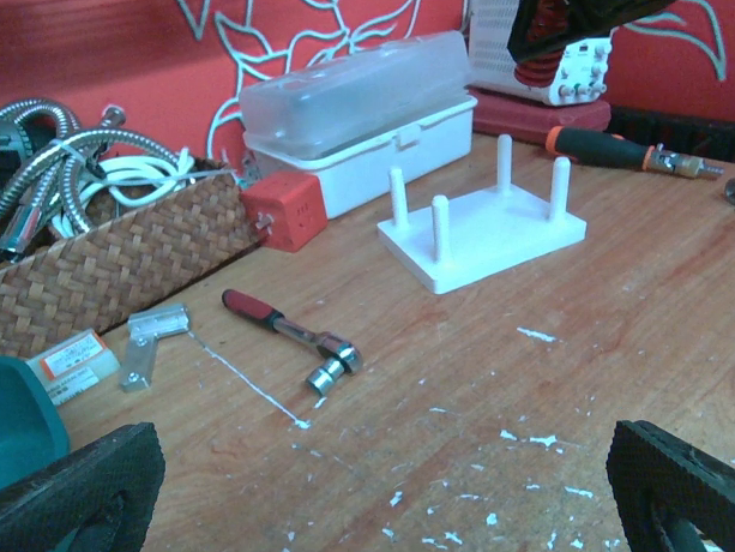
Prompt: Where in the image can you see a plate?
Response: (481, 233)

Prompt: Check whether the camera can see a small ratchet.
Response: Yes

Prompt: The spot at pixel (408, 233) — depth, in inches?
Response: 17.5 inches

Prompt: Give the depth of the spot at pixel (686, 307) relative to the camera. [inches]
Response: 13.0 inches

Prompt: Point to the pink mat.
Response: Pink mat not found

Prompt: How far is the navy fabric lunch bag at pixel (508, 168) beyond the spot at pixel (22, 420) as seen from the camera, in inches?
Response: Not in this picture

